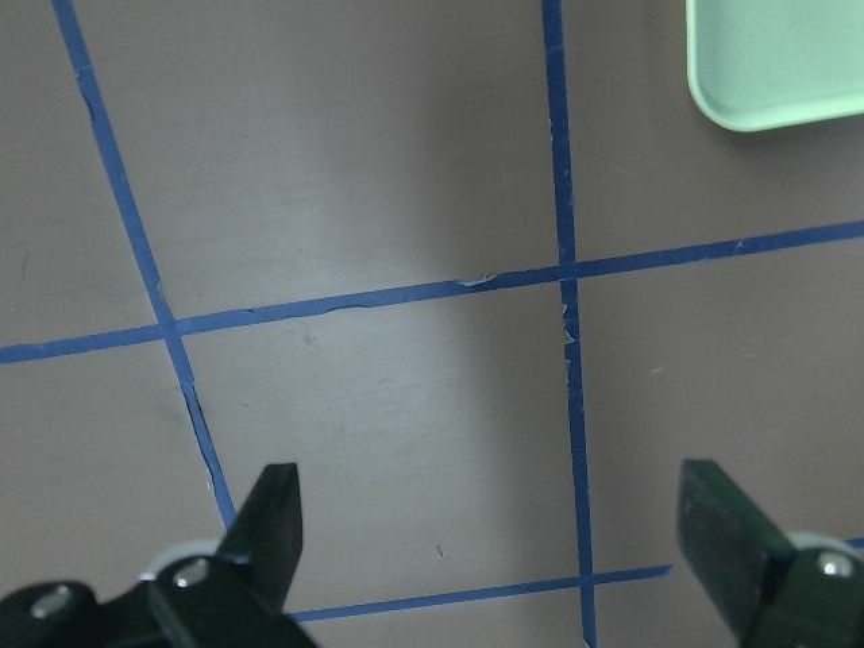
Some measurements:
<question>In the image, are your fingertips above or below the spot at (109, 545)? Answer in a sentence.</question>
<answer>The fingertips appear above the spot at (109, 545) in the image.</answer>
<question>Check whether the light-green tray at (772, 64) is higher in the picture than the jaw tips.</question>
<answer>Yes.</answer>
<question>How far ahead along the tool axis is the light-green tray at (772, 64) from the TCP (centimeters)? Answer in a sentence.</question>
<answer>Moving straight along its axis, the tool tip reaches the level of the light-green tray at (772, 64) after 20.6 centimeters.</answer>
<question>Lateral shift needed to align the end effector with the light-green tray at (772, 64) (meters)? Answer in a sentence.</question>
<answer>Lining my fingers up with the light-green tray at (772, 64) takes a sideways move of 0.156 meters to the right.</answer>
